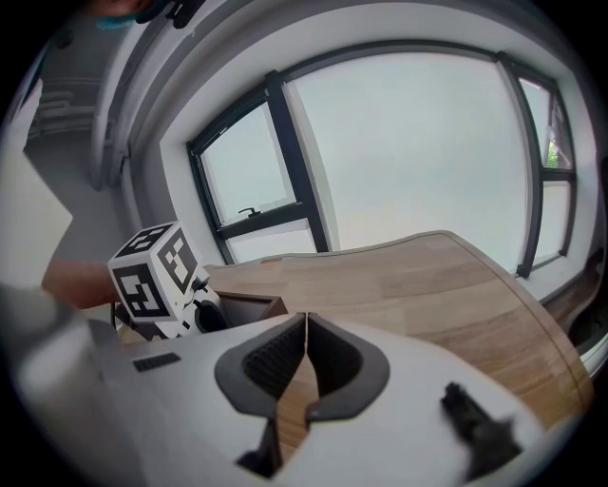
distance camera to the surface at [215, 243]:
114 centimetres
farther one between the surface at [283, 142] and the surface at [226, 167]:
the surface at [226, 167]
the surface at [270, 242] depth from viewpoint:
107 centimetres
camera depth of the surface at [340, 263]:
41 centimetres
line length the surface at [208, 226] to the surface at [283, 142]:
93 centimetres
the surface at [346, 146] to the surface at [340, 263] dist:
68 centimetres
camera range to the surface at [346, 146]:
70 centimetres
